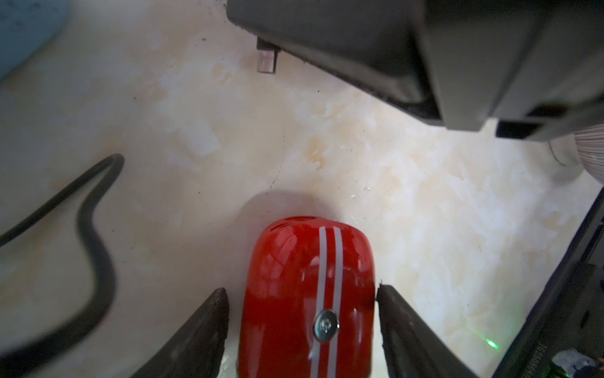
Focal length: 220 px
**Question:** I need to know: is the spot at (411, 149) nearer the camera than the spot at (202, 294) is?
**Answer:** Nope.

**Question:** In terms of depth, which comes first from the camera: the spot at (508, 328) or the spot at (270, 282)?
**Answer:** The spot at (270, 282).

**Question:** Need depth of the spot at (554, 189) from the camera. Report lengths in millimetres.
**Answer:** 183 mm.

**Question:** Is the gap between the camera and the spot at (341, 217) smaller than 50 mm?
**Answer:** Nope.

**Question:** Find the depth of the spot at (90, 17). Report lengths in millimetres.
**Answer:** 83 mm.

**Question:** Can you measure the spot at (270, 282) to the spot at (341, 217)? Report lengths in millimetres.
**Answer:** 54 mm.

